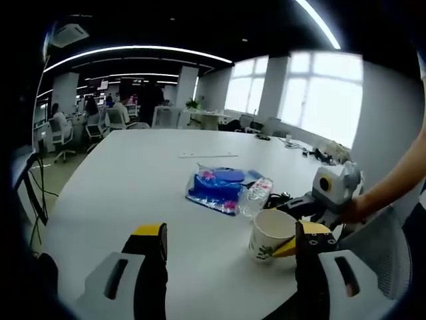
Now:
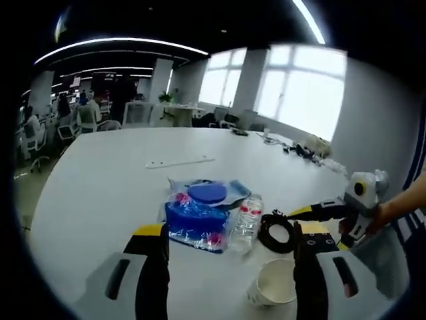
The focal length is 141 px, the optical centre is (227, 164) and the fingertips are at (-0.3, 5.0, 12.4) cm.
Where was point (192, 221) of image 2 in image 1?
[213, 190]
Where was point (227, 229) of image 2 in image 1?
[241, 197]
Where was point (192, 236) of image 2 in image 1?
[212, 201]
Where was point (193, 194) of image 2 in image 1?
[216, 175]
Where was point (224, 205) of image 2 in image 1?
[241, 183]
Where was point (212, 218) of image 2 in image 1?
[229, 187]
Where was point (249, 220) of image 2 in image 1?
[260, 191]
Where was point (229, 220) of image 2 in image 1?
[243, 190]
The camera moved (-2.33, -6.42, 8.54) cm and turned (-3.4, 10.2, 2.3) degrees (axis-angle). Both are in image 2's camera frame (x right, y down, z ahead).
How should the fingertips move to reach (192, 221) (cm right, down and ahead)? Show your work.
Same point in image 1: (213, 190)
Lens distortion: too large to triangulate
Depth by eye ≈ 25.1 cm
Right of the camera ≈ -6.8 cm
Down from the camera ≈ 11.0 cm
From the fingertips = (right, down, depth) - fingertips = (-6.8, 11.0, 25.1) - (-0.3, 5.0, 12.4) = (-6.5, 6.0, 12.7) cm
Is that point where the fingertips would close? no
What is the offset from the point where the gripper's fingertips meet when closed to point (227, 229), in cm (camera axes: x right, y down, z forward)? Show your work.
Same point in image 1: (241, 197)
Lens distortion: too large to triangulate
Depth by eye ≈ 24.9 cm
Right of the camera ≈ 0.2 cm
Down from the camera ≈ 12.3 cm
From the fingertips = (right, down, depth) - fingertips = (0.2, 12.3, 24.9) - (-0.3, 5.0, 12.4) = (0.5, 7.3, 12.5) cm
Is that point where the fingertips would close? no
